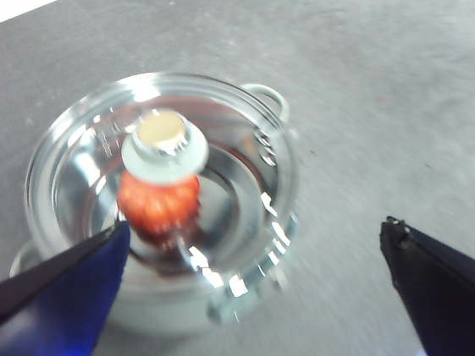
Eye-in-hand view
How far ahead of your fingertips is the pot at pixel column 150, row 314, counting only the way the gripper faces (inches)? Number only.
6.0
Side offset from my fingertips to the pot at pixel column 150, row 314 (inches)? Number only. Positive means left.
3.7
What lateral correction lines the TCP up with the orange-red pumpkin at pixel column 158, row 205 (inches)? Number only. Use signs: + is left.
3.8
Up or down in my own frame, to aim at the pot at pixel column 150, row 314?
down
How far ahead of your fingertips is the orange-red pumpkin at pixel column 158, row 205, counting only the way the gripper faces (inches)? Number only.
8.7
